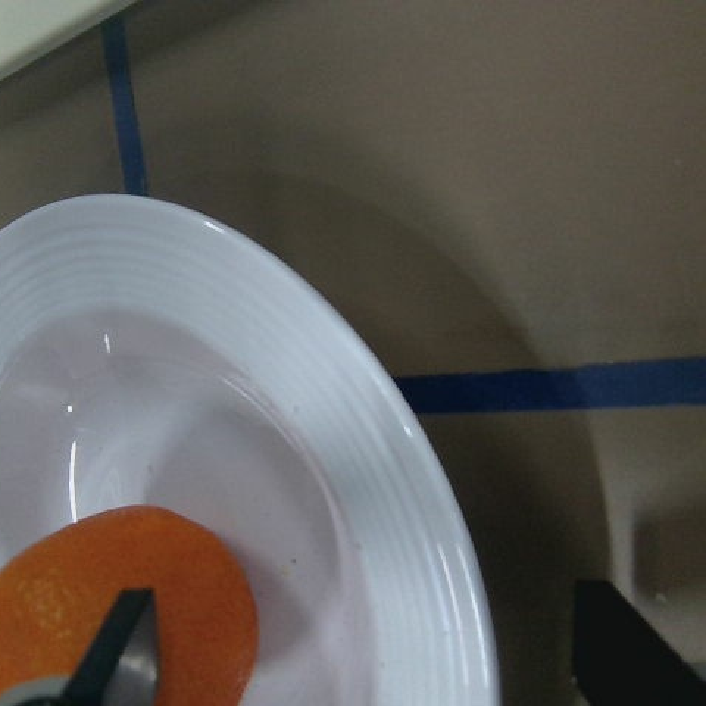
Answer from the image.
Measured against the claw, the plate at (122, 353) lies left.
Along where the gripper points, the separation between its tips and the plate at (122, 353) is 2.0 in.
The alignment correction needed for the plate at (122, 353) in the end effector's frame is 2.7 in left and 2.1 in up.
